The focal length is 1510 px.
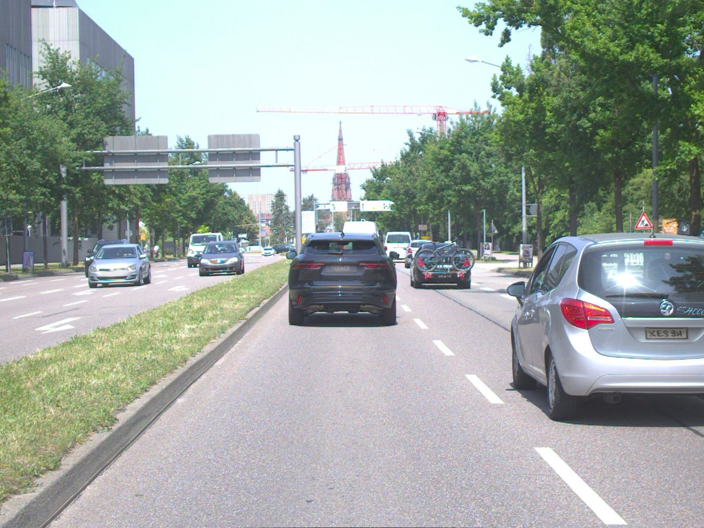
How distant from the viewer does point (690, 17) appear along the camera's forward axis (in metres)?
29.1

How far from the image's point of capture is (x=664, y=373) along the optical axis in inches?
454

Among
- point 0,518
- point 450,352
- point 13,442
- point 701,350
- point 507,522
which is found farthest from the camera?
point 450,352

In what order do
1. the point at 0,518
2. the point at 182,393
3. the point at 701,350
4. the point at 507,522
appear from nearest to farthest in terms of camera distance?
the point at 0,518 < the point at 507,522 < the point at 701,350 < the point at 182,393

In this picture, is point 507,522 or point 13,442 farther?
point 13,442

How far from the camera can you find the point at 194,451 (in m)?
10.9

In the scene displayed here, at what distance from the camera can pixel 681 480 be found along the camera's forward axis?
32.1 feet

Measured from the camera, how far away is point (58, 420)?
10.6 meters

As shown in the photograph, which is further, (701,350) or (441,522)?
(701,350)

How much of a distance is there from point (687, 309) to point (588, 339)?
798 millimetres

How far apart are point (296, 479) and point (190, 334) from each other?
10.8m

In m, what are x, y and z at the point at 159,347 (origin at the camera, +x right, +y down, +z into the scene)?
(-2.23, 0.96, 17.48)

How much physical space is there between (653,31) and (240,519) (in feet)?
93.0

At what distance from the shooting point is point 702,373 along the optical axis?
11.6 m

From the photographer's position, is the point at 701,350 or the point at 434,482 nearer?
the point at 434,482

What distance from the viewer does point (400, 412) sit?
44.0 ft

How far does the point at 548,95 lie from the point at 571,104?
3615mm

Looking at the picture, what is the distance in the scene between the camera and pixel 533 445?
1131 centimetres

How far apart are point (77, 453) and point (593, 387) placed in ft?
14.3

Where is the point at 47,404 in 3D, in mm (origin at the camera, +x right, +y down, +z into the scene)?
(-2354, 1083, 11685)

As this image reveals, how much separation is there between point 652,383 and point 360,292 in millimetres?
14140

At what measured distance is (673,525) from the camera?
8201mm

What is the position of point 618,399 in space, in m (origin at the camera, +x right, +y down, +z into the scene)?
(2.07, 1.04, 11.70)
